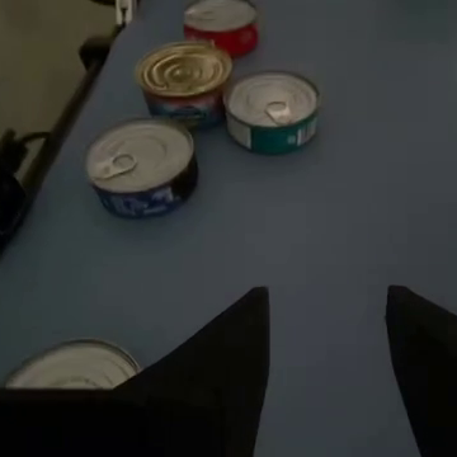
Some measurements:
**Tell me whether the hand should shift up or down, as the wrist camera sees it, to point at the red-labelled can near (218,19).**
up

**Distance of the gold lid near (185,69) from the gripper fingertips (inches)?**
13.0

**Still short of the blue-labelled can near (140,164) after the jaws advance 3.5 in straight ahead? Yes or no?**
yes

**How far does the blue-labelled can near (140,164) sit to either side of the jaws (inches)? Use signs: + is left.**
4.9

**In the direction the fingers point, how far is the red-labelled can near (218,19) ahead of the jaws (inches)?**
16.1

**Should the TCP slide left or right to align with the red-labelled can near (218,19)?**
left

